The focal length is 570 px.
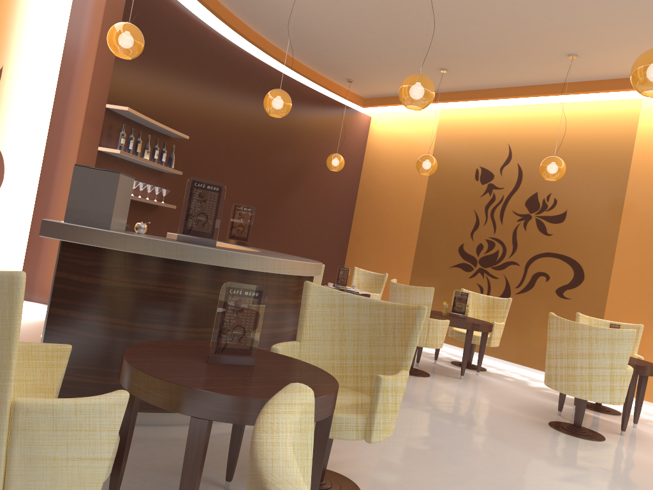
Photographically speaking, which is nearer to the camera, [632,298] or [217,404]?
[217,404]

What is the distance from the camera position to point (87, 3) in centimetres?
661

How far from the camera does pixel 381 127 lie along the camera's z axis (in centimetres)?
1036

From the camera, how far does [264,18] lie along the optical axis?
7283 millimetres

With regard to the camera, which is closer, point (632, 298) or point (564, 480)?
point (564, 480)

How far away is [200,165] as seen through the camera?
25.0ft

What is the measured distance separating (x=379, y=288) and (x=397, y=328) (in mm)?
6010

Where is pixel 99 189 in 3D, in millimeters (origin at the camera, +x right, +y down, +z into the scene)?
(-1307, -317, 3251)

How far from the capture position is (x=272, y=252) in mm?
4934

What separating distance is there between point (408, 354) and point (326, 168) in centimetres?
722

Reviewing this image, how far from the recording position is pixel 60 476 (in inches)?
62.2

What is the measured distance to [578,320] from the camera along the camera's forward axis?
6.62m

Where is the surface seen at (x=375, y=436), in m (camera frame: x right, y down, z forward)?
(0.23, 0.91, 2.67)

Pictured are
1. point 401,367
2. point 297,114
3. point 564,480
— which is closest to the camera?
point 401,367

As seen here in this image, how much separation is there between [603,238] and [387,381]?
589 centimetres

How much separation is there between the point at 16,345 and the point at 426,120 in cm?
891

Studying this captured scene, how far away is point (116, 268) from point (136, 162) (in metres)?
3.48

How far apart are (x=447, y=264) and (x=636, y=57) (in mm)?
3897

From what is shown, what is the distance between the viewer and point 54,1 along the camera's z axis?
5872 mm

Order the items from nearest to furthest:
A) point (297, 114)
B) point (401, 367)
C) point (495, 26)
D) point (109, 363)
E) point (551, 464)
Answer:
point (401, 367) → point (109, 363) → point (551, 464) → point (495, 26) → point (297, 114)

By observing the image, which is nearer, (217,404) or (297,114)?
(217,404)

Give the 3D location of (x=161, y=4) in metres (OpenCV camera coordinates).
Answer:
(-1.87, -2.73, 6.43)

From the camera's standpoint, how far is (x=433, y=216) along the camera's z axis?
367 inches
